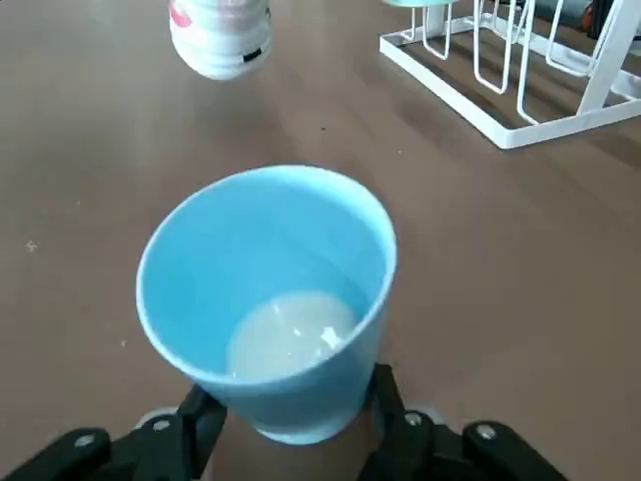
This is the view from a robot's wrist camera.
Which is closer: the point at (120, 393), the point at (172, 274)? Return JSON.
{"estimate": "point at (172, 274)"}
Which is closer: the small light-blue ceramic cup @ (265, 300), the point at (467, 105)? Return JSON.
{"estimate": "small light-blue ceramic cup @ (265, 300)"}
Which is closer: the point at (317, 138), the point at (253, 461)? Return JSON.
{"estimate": "point at (253, 461)"}
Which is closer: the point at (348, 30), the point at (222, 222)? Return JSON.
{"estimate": "point at (222, 222)"}
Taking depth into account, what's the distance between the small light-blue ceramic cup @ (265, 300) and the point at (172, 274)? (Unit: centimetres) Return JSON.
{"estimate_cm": 5.0}
